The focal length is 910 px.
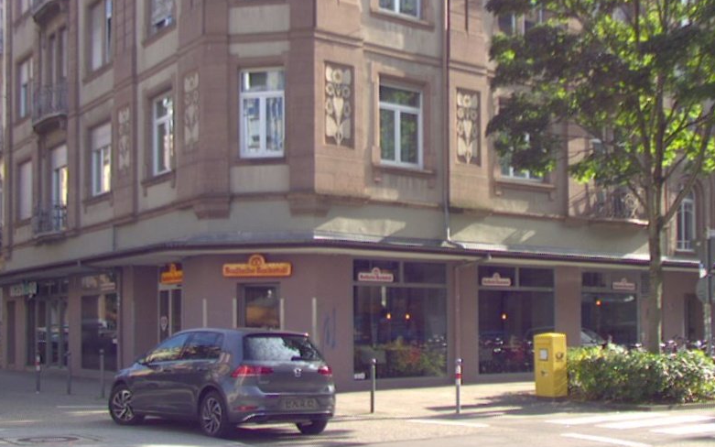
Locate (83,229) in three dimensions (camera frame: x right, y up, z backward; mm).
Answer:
(-8097, -178, -26778)

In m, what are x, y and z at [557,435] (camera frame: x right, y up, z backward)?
(2.84, -2.94, -12.91)

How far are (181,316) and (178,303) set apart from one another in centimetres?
153

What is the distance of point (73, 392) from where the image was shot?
2149cm

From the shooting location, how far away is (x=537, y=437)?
41.2ft

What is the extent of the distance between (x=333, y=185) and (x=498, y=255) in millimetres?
4286

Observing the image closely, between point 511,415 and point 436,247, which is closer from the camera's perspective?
point 511,415

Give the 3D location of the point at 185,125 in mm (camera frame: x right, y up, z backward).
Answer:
(-4008, 2167, -21302)

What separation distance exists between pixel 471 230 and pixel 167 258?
296 inches

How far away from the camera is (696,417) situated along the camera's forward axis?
16296 mm

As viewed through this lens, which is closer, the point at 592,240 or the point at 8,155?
the point at 592,240

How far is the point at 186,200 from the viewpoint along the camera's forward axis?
68.9ft

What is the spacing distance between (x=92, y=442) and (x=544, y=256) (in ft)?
51.9

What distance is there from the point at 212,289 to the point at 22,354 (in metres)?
13.7

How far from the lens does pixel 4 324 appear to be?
32.4m

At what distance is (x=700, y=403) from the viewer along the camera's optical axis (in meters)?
18.0

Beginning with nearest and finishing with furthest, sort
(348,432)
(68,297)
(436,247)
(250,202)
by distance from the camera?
(348,432)
(250,202)
(436,247)
(68,297)

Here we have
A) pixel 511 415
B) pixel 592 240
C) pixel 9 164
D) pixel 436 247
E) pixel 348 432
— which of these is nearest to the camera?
pixel 348 432

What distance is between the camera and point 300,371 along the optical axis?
11337 mm

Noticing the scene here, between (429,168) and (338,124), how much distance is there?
9.31ft

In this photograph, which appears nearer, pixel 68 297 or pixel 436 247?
pixel 436 247

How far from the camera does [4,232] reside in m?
32.9

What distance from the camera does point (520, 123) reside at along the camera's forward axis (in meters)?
18.4
